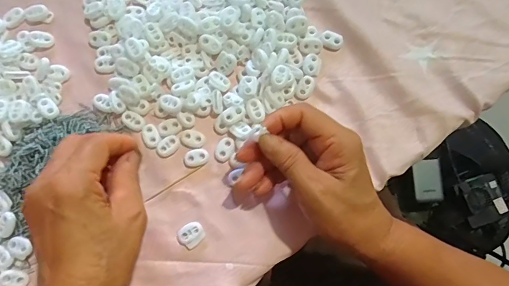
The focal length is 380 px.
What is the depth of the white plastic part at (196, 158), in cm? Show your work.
Endpoints: (183, 158), (209, 158)
Actual size ≈ 2.3 cm
Size in the image = 209 − 183 = 26 px
Distance = focal length × actual size / size in the image = 380 × 2.3 / 26 = 33.6 cm
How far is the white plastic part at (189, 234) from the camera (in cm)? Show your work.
Endpoints: (180, 243), (201, 224)
Actual size ≈ 2.5 cm
Size in the image = √((201 − 180)² + (243 − 224)²) = 28 px
Distance = focal length × actual size / size in the image = 380 × 2.5 / 28 = 33.9 cm
